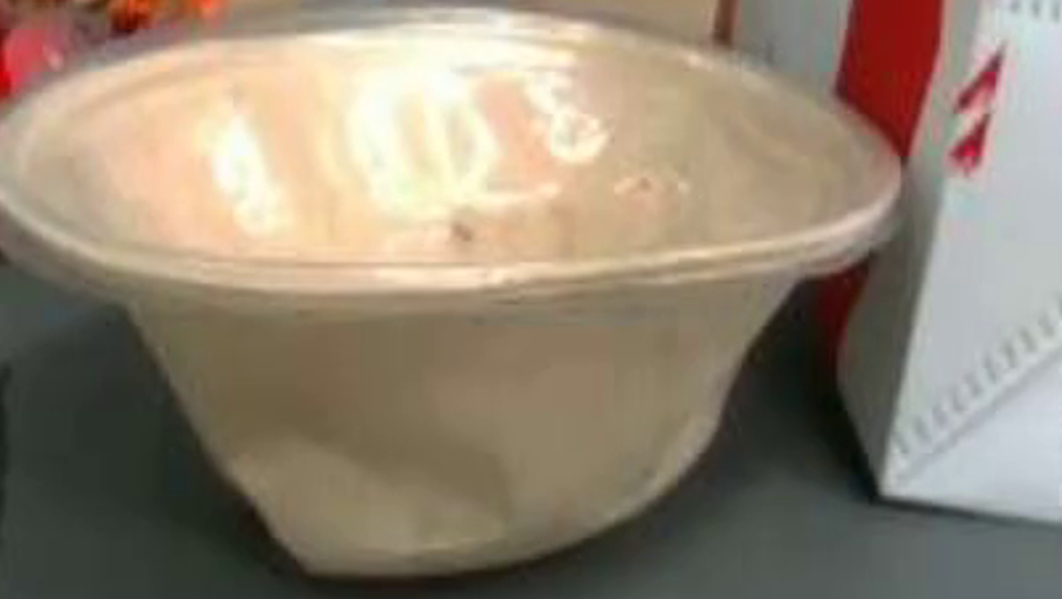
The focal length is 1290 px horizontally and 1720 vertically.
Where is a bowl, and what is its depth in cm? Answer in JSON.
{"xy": [472, 364], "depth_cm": 24.1}
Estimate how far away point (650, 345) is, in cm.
25.5
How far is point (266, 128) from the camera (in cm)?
33.2
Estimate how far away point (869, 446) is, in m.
0.327
